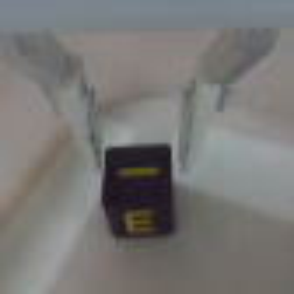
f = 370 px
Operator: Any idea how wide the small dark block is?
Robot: 0.032 meters.
